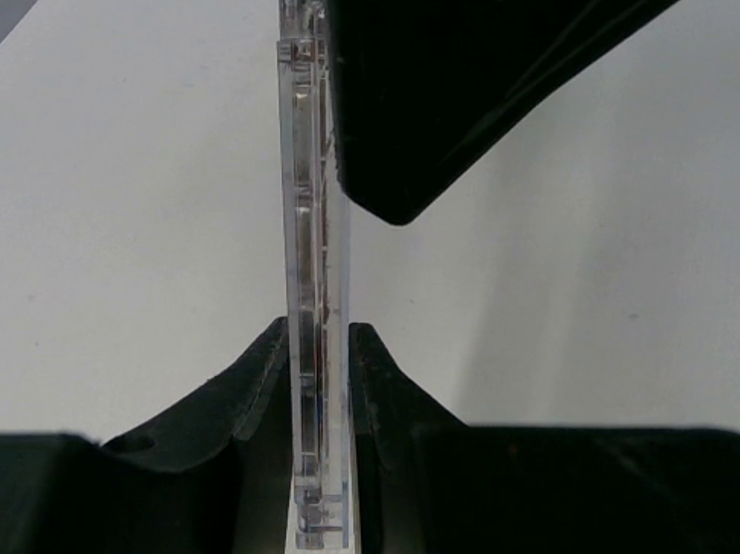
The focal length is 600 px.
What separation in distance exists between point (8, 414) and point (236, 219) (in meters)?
0.195

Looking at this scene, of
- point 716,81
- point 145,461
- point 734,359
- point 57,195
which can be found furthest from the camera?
point 57,195

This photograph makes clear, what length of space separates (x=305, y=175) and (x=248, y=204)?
1.099ft

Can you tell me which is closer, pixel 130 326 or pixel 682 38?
pixel 130 326

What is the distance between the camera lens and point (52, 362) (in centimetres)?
38.5

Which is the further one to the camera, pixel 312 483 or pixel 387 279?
pixel 387 279

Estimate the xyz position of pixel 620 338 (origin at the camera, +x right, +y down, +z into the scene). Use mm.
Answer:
(143, 35, 344)

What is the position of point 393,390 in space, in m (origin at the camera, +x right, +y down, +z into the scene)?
(0.004, 0.019, 0.099)

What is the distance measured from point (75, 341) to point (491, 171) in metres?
0.304

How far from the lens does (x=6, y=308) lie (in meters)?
0.410

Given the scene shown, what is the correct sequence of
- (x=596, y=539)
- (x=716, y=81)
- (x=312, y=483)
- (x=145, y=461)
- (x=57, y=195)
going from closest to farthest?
(x=596, y=539) < (x=145, y=461) < (x=312, y=483) < (x=716, y=81) < (x=57, y=195)

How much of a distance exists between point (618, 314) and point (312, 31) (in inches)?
12.05

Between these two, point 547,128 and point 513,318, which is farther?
point 547,128

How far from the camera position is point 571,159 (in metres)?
0.405

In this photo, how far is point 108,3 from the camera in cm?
56.2

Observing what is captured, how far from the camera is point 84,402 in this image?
36.9 centimetres

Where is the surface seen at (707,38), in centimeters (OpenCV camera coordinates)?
(24.8, -17.5, 43.9)

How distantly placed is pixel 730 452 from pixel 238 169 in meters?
0.433

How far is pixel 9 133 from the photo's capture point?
49.5 cm

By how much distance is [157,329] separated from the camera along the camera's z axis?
387 mm

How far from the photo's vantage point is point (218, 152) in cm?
45.2

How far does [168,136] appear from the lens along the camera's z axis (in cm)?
46.7

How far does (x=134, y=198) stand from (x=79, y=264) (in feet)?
0.207
